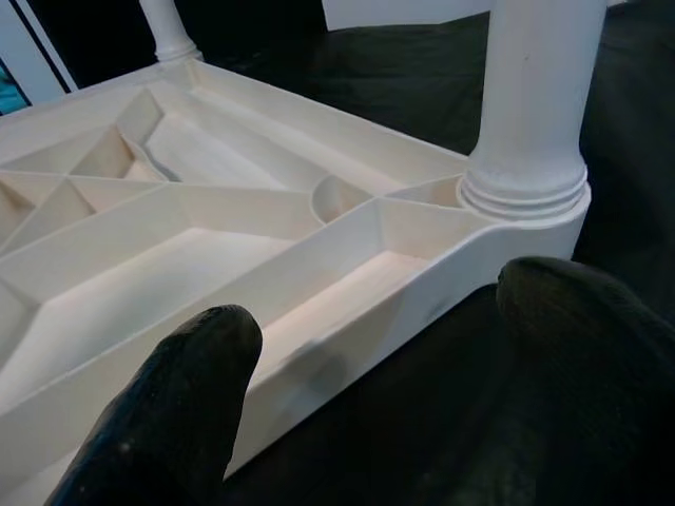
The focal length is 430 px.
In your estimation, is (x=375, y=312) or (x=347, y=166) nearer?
(x=375, y=312)

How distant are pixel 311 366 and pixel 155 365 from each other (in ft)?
0.248

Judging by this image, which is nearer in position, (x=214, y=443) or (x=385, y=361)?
(x=214, y=443)

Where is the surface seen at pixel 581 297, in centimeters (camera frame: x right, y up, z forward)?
(4.3, -0.9, 7.5)

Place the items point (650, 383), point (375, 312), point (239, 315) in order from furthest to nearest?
point (375, 312) > point (239, 315) > point (650, 383)

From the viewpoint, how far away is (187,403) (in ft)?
0.221

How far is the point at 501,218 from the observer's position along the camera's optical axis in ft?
0.547

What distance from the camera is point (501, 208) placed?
0.167m

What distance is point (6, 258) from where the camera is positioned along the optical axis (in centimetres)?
20.4

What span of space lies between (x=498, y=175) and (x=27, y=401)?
17.9 centimetres

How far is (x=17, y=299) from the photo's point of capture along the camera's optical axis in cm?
20.9

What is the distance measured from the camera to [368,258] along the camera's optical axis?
19.8 centimetres

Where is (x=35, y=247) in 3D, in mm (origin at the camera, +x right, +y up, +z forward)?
(-149, 0, 209)

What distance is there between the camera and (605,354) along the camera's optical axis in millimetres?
67

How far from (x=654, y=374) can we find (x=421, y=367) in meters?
0.100

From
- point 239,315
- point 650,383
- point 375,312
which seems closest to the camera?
point 650,383

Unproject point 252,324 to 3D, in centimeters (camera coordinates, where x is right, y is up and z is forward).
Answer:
(-1.9, -1.8, 9.8)

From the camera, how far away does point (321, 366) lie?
143 millimetres

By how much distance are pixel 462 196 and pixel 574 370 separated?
0.119 meters

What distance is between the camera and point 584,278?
0.256 ft

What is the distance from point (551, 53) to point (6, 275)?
0.249 m

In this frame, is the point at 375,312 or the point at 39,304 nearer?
the point at 375,312

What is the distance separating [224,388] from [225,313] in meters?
0.017
